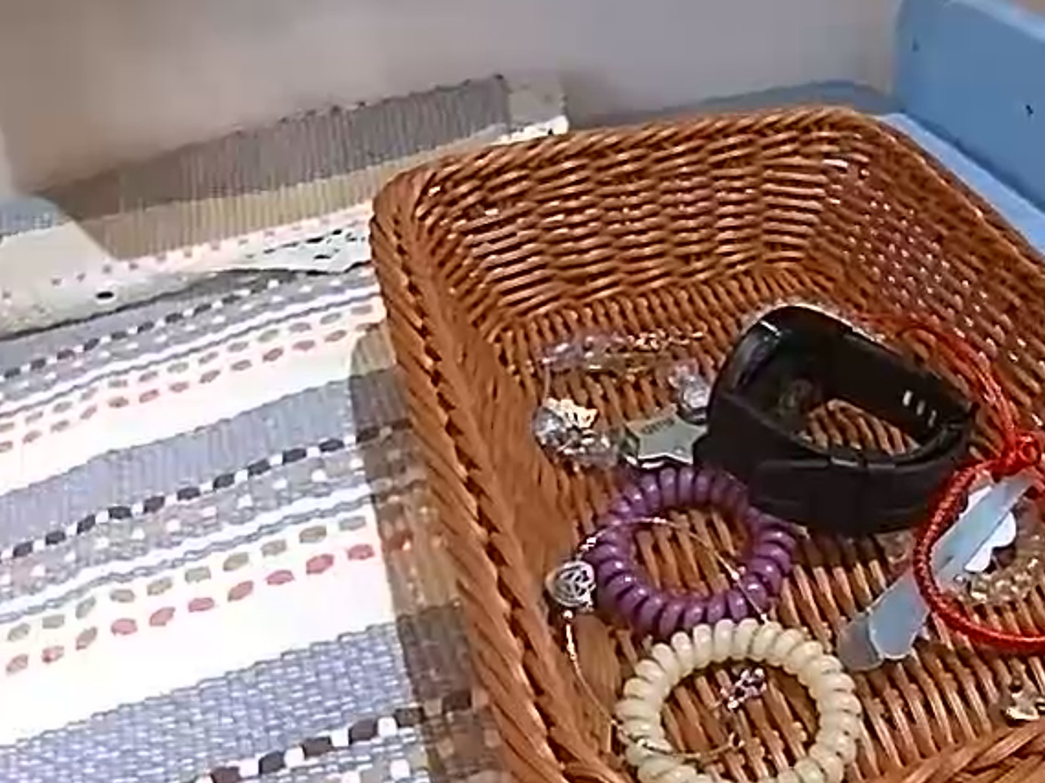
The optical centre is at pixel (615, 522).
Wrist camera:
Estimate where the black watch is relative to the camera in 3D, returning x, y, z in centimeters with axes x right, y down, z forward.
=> (5.5, -5.1, 30.2)
